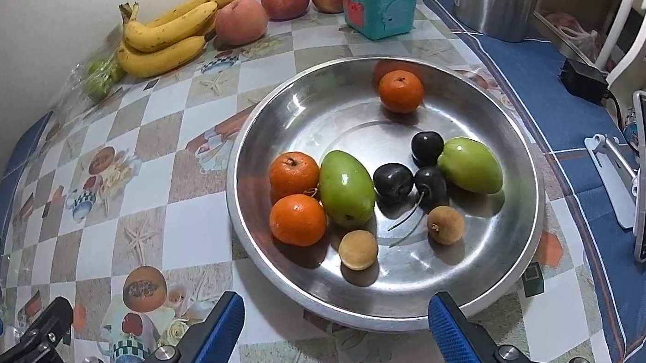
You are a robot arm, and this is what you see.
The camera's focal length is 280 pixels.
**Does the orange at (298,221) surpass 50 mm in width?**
no

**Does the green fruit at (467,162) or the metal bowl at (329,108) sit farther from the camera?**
the metal bowl

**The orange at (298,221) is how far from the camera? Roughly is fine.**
174 mm

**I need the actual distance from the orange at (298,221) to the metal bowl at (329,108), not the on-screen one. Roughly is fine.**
126 mm

